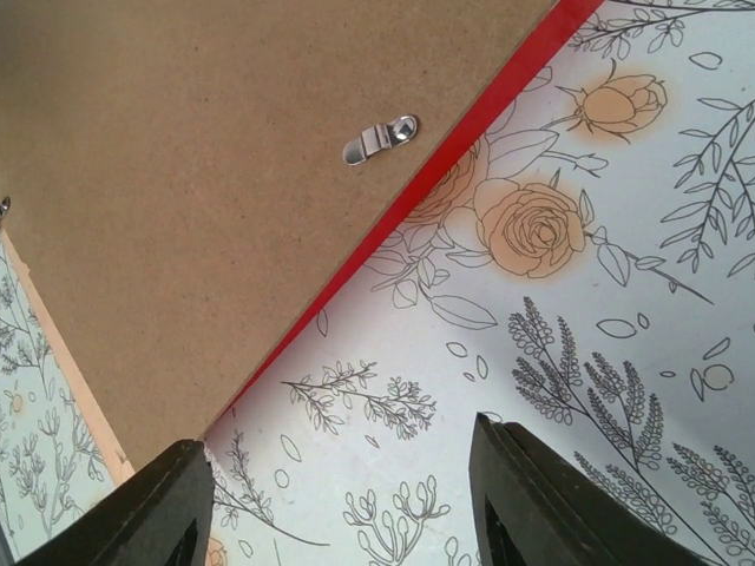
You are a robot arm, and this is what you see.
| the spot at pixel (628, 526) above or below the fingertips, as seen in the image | Below |
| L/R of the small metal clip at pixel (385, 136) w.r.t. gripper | Right |
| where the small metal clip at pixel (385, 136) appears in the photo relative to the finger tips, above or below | Above |
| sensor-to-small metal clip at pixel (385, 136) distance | 14 centimetres |
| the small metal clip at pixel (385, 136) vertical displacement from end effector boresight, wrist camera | 5 centimetres up |
